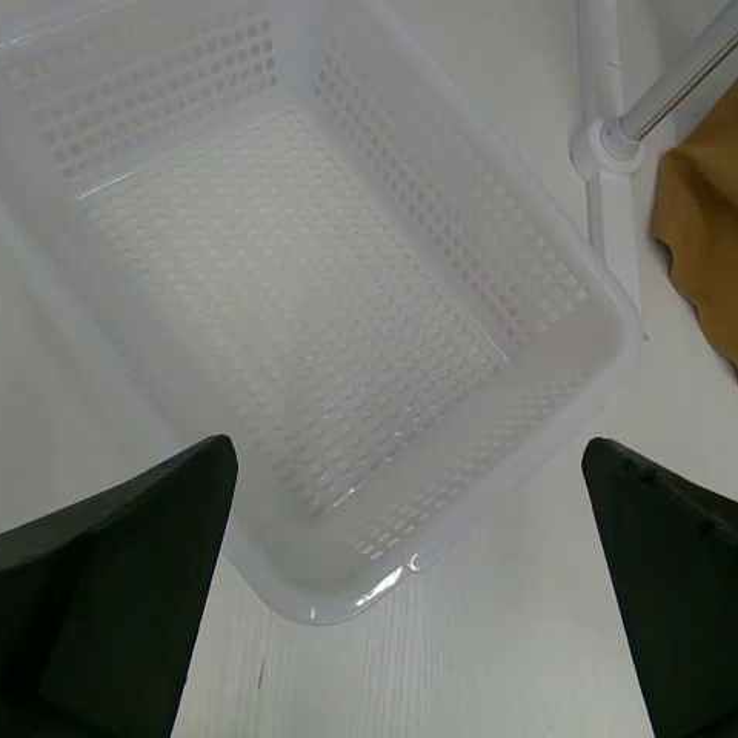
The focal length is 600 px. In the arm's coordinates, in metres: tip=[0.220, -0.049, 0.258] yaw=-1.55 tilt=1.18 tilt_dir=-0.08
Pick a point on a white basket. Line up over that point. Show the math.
White basket: pixel (285, 242)
Where the gripper would land: (318, 517)
Gap right in the image ≈ -0.036 m
Gap up in the image ≈ 0.189 m
Image right, in the arm's axes = (cos(yaw), sin(yaw)) = (cos(-1.55), sin(-1.55)) = (0.021, -1.000)
Image up, in the arm's axes = (-sin(yaw), cos(yaw)) = (1.000, 0.021)
Move = gap right * image right + gap up * image up = -0.036 * (0.021, -1.000) + 0.189 * (1.000, 0.021) = (0.188, 0.040) m
Target = tip + move = (0.220, -0.049) + (0.188, 0.040) = (0.408, -0.009) m
Length of the move = sqrt(0.188^2 + 0.040^2) = 0.192 m
Already lined up (within 0.02 m)? 0.192 >= 0.02, so no
